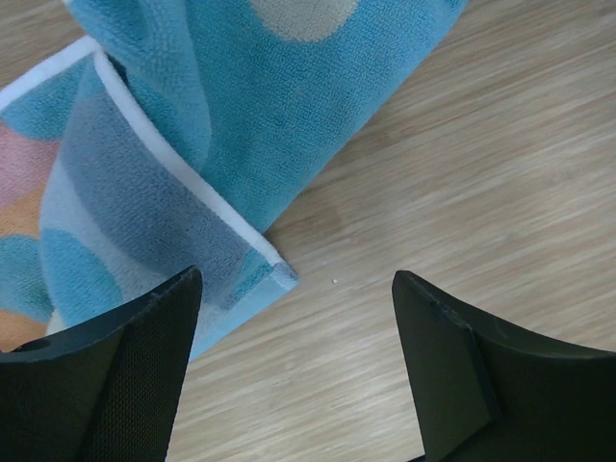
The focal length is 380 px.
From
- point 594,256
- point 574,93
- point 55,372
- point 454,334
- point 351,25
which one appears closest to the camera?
point 55,372

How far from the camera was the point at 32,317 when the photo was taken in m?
0.18

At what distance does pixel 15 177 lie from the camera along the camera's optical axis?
0.16 meters

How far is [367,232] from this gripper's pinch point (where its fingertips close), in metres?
0.05

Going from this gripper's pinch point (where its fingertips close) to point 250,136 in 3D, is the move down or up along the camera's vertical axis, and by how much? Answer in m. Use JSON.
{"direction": "up", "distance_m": 0.057}

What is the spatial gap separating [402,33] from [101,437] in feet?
0.52

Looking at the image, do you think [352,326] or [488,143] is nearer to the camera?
[488,143]

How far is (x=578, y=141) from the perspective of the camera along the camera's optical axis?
0.18m

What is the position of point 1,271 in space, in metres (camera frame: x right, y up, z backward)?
(-0.138, -0.017, -0.168)

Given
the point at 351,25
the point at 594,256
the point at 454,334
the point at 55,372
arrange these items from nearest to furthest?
the point at 55,372 → the point at 454,334 → the point at 351,25 → the point at 594,256

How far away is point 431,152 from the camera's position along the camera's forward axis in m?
0.18

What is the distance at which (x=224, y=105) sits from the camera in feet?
0.48

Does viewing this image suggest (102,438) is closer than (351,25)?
Yes

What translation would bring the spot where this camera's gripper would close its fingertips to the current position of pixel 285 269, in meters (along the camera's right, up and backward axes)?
(-0.008, 0.000, -0.035)

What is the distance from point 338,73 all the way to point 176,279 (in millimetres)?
99

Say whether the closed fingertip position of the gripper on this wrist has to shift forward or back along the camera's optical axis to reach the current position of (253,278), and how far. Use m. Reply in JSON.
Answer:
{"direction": "forward", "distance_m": 0.027}

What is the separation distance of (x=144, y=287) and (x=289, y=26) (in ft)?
0.37

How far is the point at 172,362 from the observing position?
118 mm

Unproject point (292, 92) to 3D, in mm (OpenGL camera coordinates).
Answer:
(-7, 55, -148)

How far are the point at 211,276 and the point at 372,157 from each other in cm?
9.0

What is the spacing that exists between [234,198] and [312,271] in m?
0.06

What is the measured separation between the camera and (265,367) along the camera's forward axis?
0.678 ft

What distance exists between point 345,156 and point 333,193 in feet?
0.06

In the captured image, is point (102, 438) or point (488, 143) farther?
point (488, 143)

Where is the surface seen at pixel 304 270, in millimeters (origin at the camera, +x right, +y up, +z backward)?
(-2, -19, -189)

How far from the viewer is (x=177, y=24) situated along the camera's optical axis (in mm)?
107

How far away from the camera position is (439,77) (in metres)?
0.17
